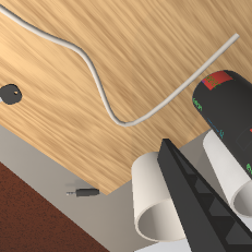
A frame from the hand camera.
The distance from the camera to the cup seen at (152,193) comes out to 27.9 cm.
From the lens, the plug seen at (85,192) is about 35.0 cm away.
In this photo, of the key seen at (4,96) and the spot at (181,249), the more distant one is the spot at (181,249).
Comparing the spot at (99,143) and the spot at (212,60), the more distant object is the spot at (99,143).
